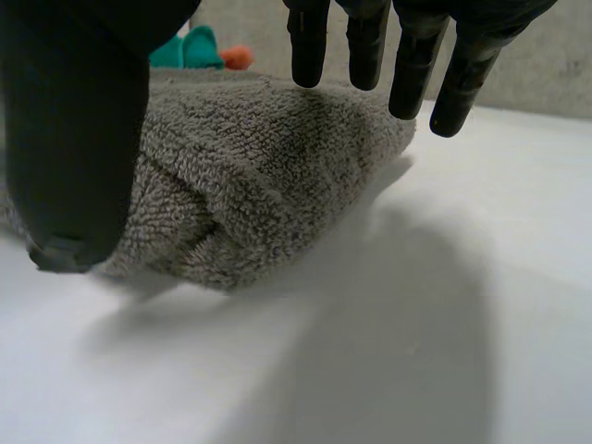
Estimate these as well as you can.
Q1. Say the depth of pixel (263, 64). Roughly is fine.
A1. 81 cm

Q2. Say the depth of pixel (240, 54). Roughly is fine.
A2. 63 cm

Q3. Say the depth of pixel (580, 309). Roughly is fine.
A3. 14 cm

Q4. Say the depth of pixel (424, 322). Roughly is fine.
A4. 13 cm

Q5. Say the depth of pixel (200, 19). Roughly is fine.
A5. 86 cm

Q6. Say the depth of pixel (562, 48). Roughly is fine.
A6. 54 cm

